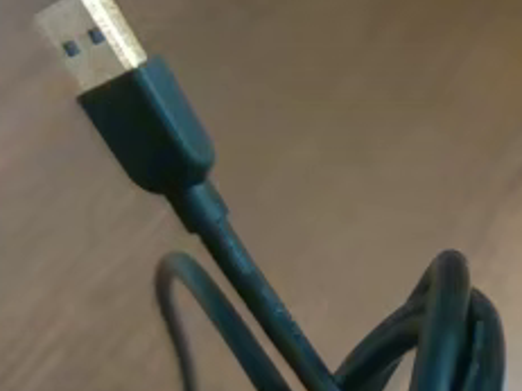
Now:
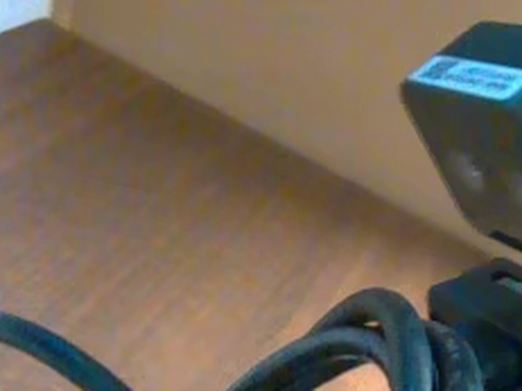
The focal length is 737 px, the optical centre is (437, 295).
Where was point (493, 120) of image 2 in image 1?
moved
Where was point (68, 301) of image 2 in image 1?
[384, 21]
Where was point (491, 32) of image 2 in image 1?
moved
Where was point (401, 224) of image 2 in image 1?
out of view
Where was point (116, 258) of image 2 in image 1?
out of view
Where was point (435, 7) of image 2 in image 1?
out of view
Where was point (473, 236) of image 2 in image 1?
out of view
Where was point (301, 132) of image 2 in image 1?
out of view
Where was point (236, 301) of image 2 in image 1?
out of view
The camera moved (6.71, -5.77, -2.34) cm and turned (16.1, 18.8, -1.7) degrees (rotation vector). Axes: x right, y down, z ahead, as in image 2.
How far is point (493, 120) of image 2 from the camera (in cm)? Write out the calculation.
Same point in image 1: it moved, so can't triangulate
Depth by eye ≈ 12.9 cm
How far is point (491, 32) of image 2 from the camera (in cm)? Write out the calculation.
Same point in image 1: it moved, so can't triangulate
Depth by eye ≈ 14.1 cm
